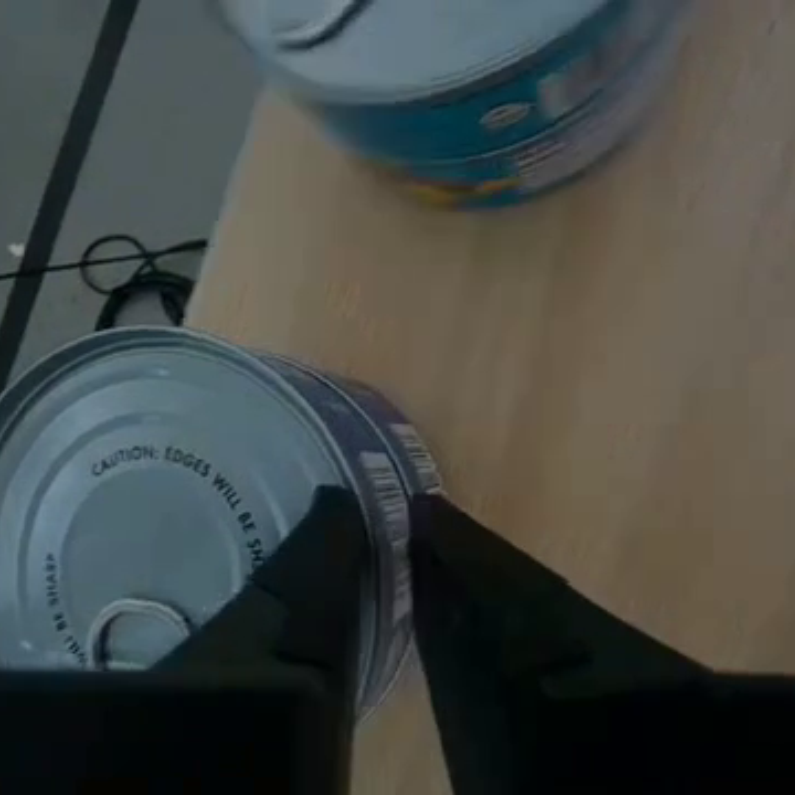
tool tip to the can at (x=155, y=451): 1.5 inches
